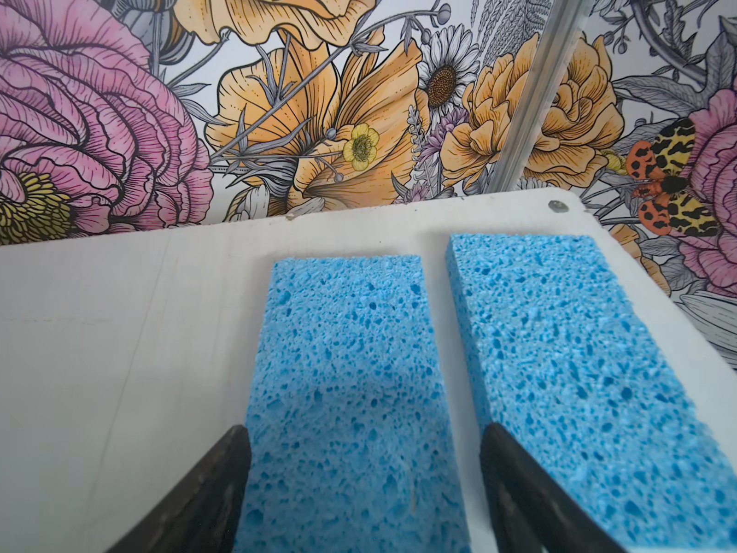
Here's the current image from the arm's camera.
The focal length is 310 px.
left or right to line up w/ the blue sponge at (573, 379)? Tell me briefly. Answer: Relative to the gripper, the blue sponge at (573, 379) is on the right.
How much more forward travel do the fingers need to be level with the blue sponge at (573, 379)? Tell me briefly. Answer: The approach depth from the fingertips to the blue sponge at (573, 379) is about 2.6 centimeters.
